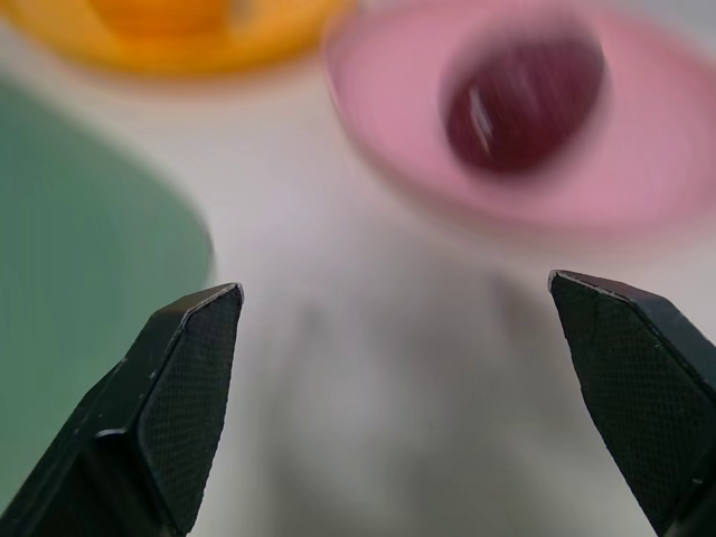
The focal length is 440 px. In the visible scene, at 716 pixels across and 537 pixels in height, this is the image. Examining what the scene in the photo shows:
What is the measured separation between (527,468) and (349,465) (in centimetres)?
4.8

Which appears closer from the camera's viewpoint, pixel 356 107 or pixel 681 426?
pixel 681 426

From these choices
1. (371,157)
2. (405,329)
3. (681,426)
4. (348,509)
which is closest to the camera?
(681,426)

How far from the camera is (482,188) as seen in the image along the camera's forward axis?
17.6cm

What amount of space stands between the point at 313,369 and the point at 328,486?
0.111ft

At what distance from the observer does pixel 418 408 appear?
132 mm

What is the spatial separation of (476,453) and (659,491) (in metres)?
0.060

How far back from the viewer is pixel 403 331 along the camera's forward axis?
0.486 ft

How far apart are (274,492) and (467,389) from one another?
0.063 metres

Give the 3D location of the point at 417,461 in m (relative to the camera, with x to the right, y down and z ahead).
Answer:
(0.018, 0.054, 0.124)

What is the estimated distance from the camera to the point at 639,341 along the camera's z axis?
0.072 m

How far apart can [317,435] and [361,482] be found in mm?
18

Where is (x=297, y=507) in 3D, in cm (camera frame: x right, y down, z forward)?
(-1.4, 6.2, 11.3)

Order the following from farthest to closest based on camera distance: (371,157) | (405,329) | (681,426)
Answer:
(371,157)
(405,329)
(681,426)

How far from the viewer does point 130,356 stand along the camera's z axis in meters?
0.067

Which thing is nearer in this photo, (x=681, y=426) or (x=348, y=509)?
(x=681, y=426)

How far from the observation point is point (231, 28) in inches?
9.42

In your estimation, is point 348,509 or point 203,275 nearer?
point 348,509

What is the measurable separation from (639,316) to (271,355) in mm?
100

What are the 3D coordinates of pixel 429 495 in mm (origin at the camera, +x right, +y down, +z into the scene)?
(21, 61, 118)

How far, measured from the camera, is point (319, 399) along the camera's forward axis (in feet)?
0.433

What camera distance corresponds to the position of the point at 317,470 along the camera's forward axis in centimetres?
12.0

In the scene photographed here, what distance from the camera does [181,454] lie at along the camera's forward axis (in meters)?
0.068
